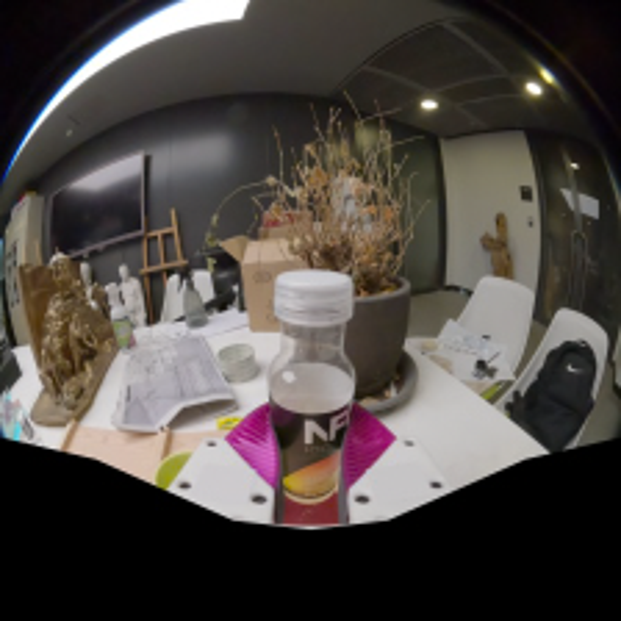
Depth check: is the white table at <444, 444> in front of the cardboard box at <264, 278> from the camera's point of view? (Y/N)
Y
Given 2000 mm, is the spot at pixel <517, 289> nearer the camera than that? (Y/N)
Y
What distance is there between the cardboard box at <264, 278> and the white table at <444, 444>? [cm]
approximately 60.6 cm
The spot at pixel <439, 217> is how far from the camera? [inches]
approximately 127.8 in
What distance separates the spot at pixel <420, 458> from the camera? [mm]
approximately 76 mm
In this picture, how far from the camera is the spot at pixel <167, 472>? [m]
approximately 0.175 m
